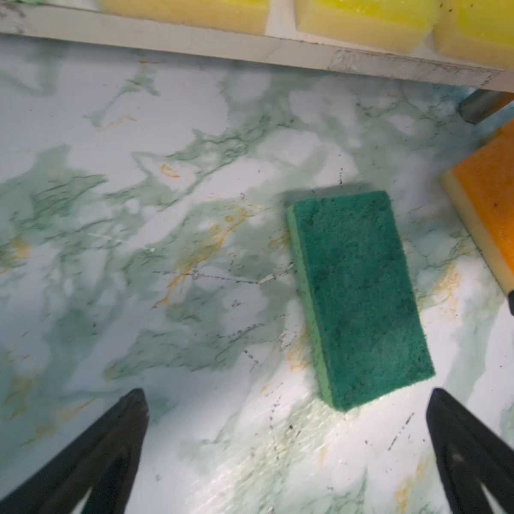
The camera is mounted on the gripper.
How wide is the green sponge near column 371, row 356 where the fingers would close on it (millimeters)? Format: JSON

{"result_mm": 72}

